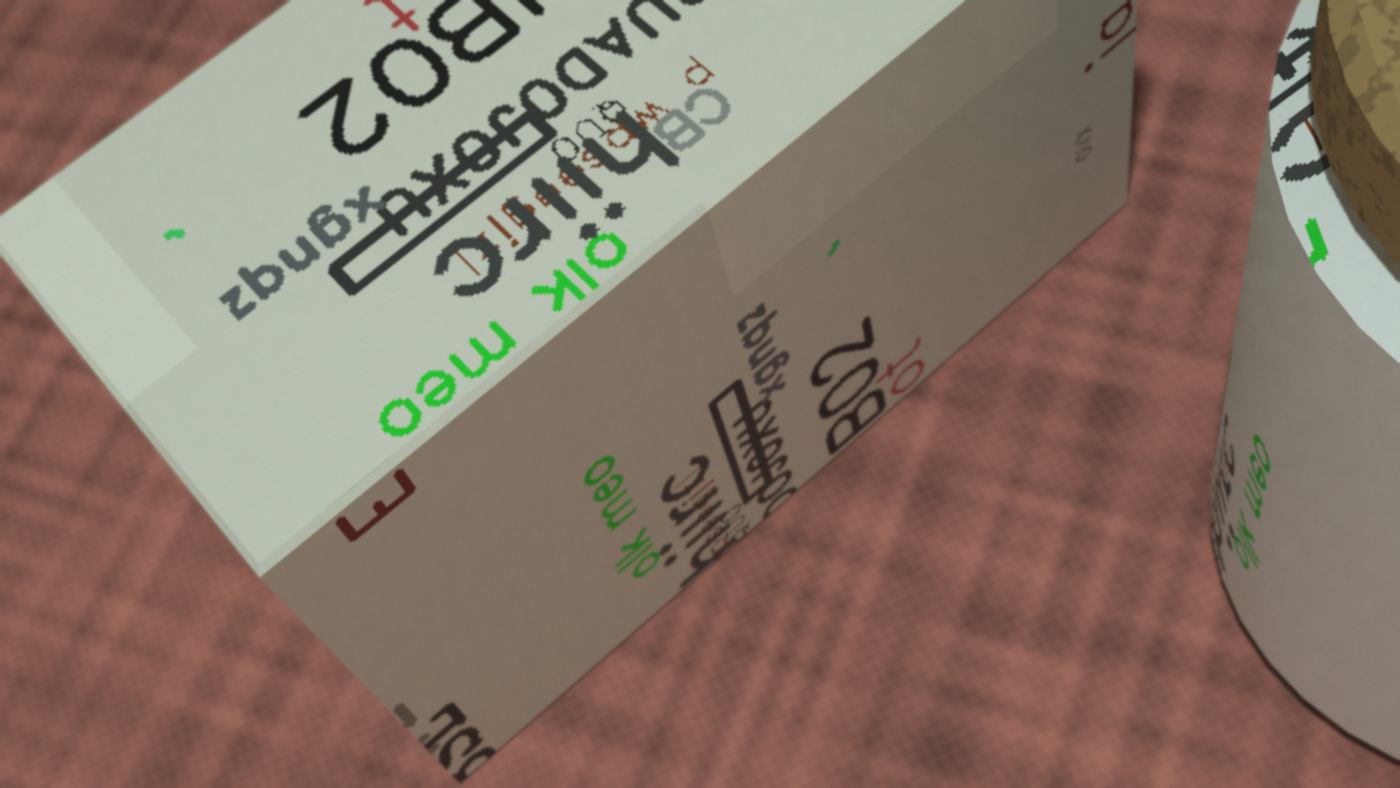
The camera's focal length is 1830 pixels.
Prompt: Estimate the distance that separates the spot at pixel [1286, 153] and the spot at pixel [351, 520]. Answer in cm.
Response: 9.7

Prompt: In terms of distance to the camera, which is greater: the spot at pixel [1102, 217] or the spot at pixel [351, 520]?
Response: spot at pixel [1102, 217]

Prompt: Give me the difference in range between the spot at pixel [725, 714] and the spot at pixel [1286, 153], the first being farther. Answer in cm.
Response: 7.7

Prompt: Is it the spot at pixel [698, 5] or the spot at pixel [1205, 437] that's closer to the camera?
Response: spot at pixel [698, 5]

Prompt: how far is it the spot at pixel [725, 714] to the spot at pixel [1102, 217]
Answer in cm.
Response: 9.0

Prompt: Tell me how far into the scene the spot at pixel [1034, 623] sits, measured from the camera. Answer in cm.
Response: 23.9

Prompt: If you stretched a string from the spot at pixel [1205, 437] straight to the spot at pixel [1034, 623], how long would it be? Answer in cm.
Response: 3.5

